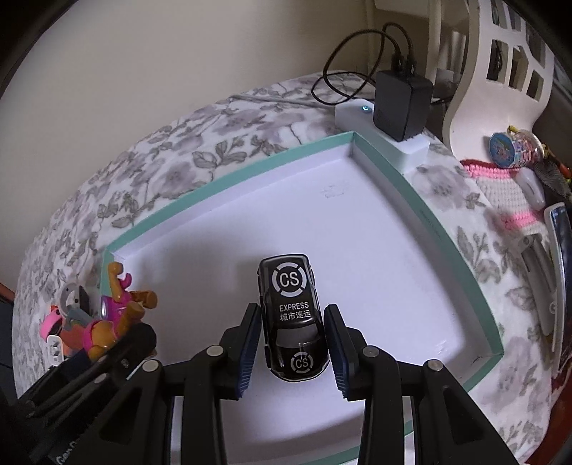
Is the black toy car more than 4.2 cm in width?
no
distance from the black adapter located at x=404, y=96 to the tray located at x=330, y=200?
about 11.8 cm
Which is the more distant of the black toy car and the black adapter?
the black adapter
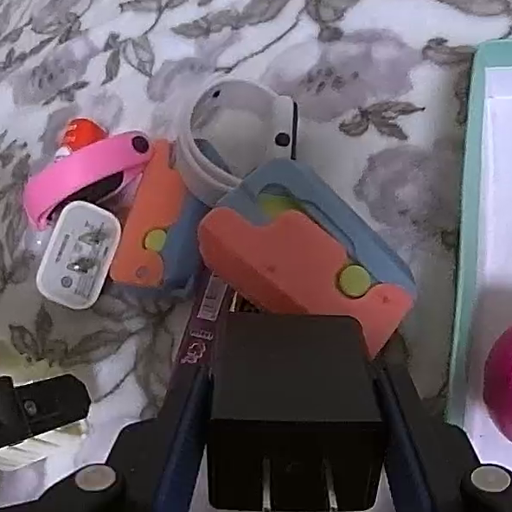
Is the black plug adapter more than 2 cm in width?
yes
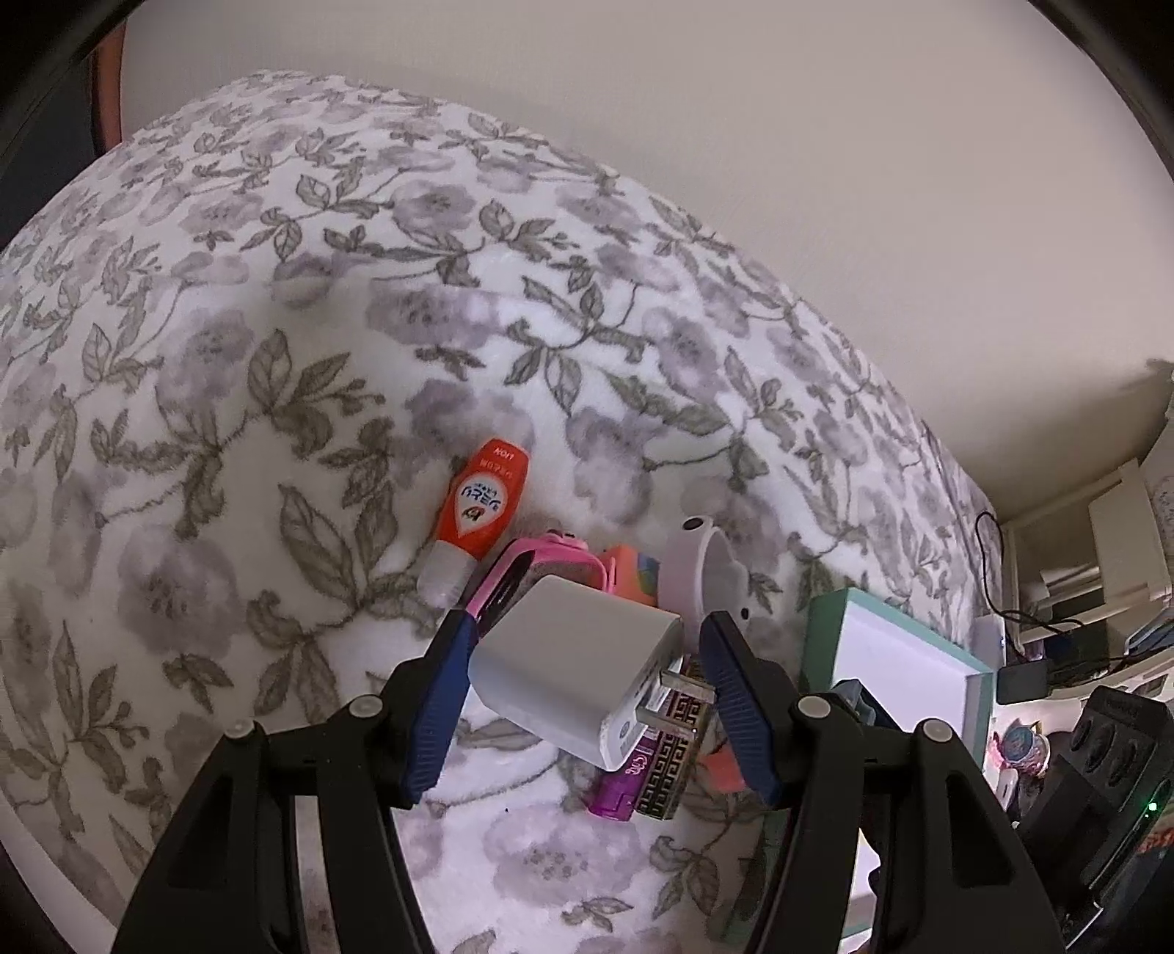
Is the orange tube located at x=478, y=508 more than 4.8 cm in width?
no
